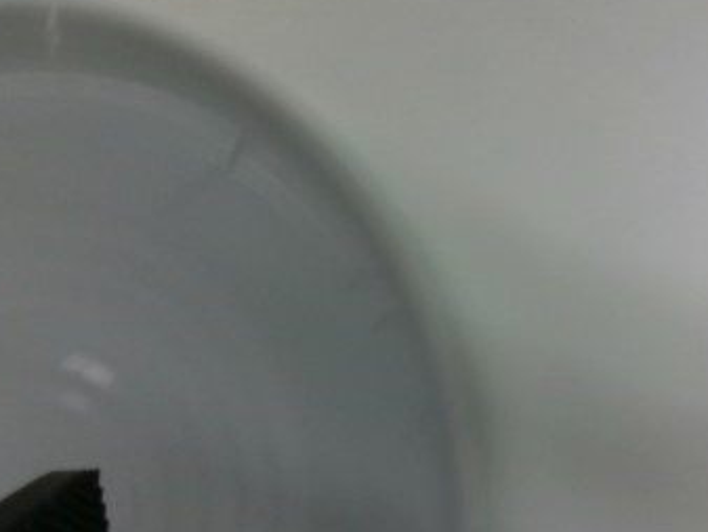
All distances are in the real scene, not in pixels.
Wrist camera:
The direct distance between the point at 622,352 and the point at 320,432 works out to 0.063 meters.
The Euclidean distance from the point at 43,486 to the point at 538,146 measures 0.119 meters.
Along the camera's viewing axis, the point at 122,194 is 0.207 meters out.
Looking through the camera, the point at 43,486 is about 0.112 meters away.
